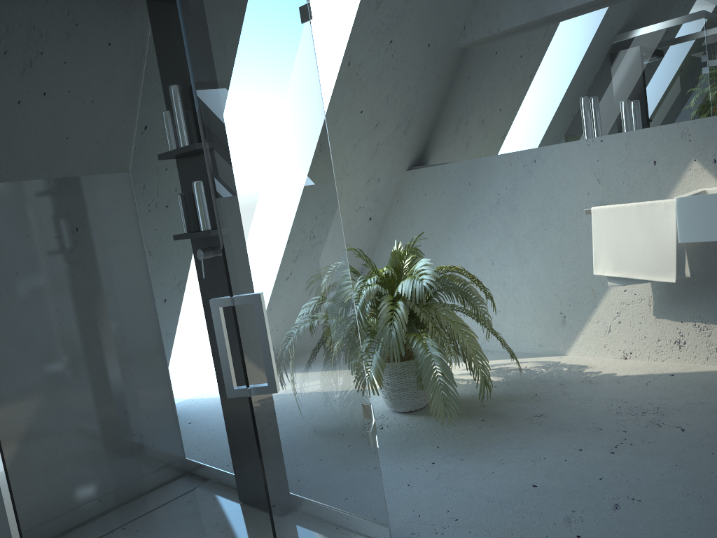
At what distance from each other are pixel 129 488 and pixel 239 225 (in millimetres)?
2105

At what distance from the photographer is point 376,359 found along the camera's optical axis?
271cm

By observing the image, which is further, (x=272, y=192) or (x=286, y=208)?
(x=286, y=208)

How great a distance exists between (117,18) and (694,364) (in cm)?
310

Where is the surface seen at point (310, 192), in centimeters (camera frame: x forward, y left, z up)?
(148, 11, 18)

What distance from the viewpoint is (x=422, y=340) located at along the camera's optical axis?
2742 millimetres

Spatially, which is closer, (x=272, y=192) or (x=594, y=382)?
(x=272, y=192)

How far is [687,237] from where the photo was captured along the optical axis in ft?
8.96

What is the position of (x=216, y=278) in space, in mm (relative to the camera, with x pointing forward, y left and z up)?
(2269, 521, -35)

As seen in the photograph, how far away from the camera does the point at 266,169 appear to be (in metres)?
1.14

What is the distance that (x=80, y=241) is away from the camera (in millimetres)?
2518

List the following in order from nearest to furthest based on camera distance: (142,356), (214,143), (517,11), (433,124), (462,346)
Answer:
1. (214,143)
2. (142,356)
3. (462,346)
4. (517,11)
5. (433,124)

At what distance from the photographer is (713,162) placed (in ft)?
9.70

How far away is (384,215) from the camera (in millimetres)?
4347

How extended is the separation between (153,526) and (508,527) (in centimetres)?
133

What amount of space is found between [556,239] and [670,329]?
30.2 inches

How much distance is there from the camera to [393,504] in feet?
7.37

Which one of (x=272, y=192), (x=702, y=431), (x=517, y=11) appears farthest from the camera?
(x=517, y=11)

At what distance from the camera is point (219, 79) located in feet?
3.13

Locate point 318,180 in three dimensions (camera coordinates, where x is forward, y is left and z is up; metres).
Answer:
(1.60, 0.10, 0.23)

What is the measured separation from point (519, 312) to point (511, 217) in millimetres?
591

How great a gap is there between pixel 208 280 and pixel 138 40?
3.13 ft
